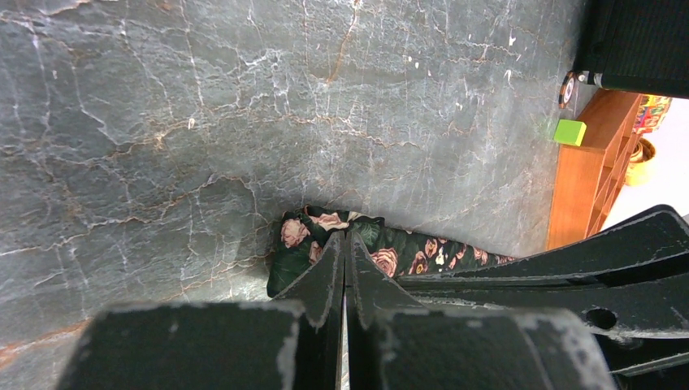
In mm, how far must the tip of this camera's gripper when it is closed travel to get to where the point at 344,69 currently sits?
73

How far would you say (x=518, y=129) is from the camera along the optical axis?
1.041 ft

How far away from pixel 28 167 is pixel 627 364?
20.4 centimetres

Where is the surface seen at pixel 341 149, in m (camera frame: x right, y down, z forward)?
(-0.004, -0.022, 0.163)

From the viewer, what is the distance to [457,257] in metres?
0.28

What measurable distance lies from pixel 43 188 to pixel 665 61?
41.3cm

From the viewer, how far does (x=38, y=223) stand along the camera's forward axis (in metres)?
0.09

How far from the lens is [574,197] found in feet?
1.52

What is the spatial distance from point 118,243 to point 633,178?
835 mm

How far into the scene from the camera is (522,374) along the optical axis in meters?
0.03

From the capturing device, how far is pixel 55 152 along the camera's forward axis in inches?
3.52

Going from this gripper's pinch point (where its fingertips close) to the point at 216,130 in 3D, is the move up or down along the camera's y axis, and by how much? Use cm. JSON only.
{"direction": "up", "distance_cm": 4.1}

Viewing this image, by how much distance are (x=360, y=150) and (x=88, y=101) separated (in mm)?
110

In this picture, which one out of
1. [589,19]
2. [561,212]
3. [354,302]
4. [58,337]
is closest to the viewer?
[354,302]

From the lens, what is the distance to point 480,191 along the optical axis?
11.64 inches

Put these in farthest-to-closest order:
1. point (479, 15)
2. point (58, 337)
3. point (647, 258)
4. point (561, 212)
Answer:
point (561, 212) > point (479, 15) > point (647, 258) > point (58, 337)

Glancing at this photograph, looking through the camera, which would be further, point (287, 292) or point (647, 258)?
point (647, 258)

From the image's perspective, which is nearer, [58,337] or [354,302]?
[354,302]

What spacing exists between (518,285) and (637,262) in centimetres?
4.5

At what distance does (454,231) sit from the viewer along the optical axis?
0.920 feet

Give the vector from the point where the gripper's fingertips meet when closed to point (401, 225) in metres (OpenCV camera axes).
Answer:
(0.034, 0.000, 0.071)

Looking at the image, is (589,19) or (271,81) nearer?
(271,81)

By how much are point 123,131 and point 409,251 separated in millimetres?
163

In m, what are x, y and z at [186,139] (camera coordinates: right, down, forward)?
(-0.052, -0.018, 0.112)

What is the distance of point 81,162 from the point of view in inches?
3.70

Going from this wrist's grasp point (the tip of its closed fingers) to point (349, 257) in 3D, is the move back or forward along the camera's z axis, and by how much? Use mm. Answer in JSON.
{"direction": "back", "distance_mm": 37}

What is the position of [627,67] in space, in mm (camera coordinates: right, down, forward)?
(255, -118, 319)
